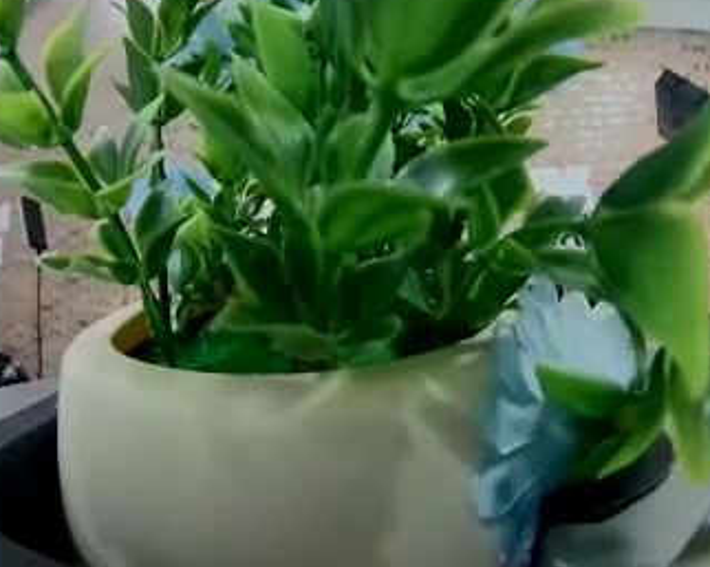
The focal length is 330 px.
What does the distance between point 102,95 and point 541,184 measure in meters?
3.289

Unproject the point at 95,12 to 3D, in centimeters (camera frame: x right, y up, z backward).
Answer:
(-268.2, 273.3, -211.5)

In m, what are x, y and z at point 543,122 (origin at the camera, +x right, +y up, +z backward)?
(0.982, 0.769, -1.476)

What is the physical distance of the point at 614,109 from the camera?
1.395 m

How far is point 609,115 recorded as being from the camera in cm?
140.4

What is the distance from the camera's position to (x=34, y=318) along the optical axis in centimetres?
224.8

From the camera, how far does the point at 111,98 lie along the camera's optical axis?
6.664 ft

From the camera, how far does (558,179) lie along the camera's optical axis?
1.481 meters

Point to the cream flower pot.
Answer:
(283, 508)

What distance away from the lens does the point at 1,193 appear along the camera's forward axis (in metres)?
2.408

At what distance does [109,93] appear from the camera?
2040mm

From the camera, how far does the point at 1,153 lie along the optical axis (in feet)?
7.942
